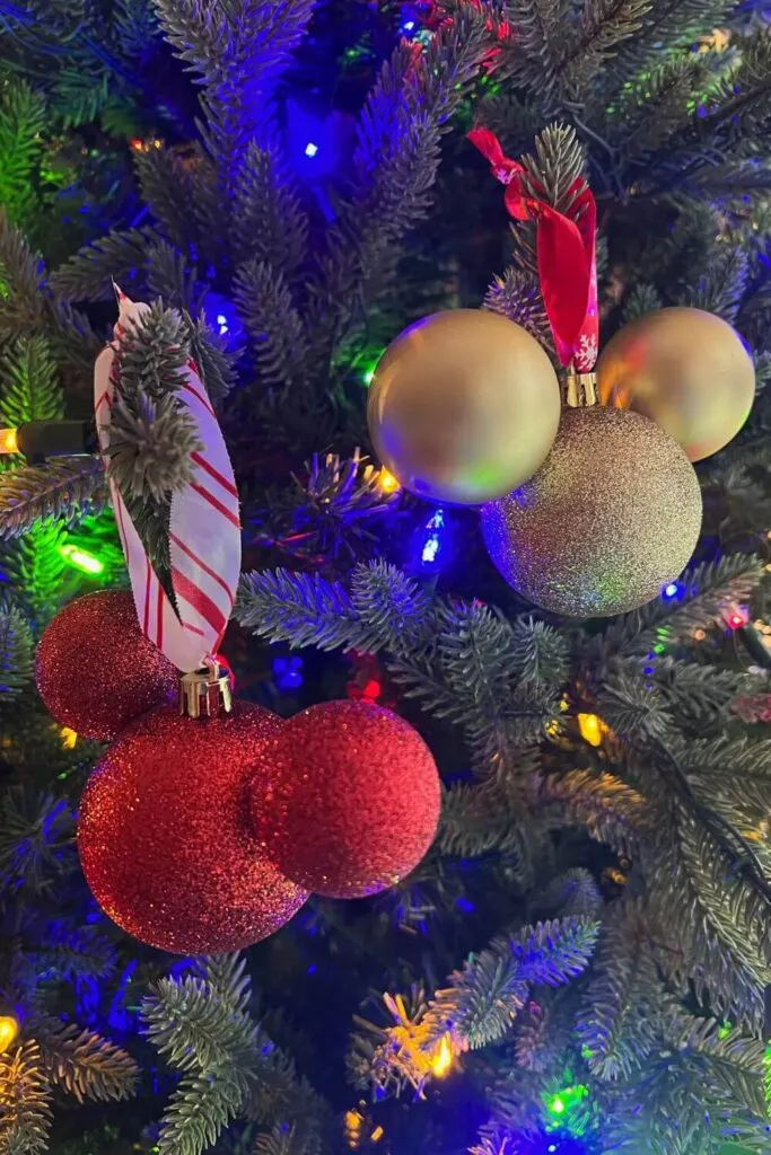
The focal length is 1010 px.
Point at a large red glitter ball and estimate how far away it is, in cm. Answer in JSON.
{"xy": [184, 834], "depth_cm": 24.3}
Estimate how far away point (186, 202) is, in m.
0.326
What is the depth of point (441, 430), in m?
0.256
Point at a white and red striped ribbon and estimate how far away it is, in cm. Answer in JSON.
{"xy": [187, 525], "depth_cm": 24.4}
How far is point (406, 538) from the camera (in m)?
0.353
